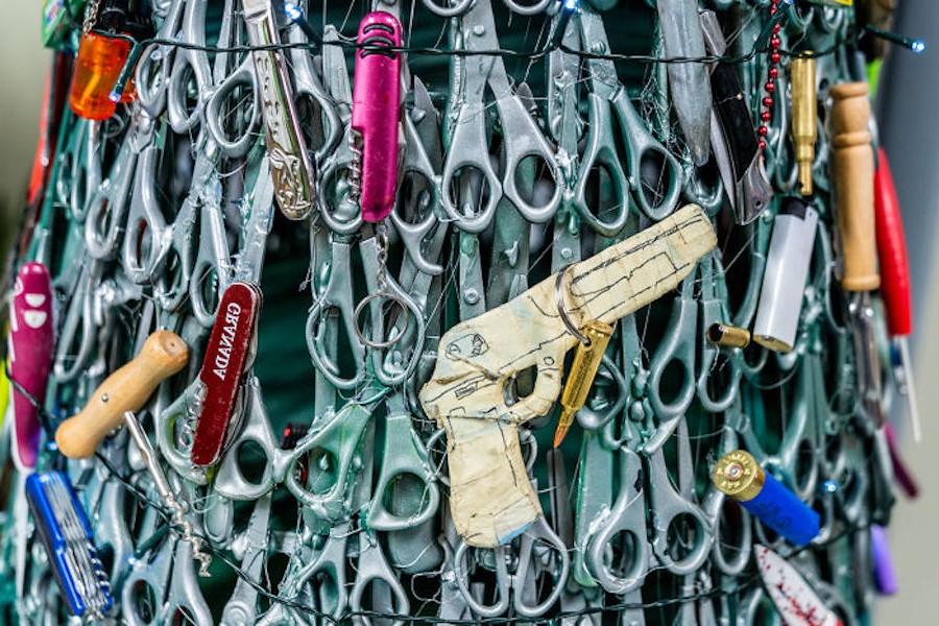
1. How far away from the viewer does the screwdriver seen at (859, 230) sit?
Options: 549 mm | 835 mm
835 mm
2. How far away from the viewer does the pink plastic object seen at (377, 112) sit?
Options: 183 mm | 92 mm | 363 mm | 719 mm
719 mm
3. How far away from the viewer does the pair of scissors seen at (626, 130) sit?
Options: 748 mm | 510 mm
748 mm
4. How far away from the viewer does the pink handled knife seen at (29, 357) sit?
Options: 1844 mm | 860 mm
860 mm
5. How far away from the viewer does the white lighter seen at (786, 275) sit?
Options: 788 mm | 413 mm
788 mm
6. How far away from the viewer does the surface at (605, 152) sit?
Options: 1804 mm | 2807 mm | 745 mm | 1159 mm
745 mm
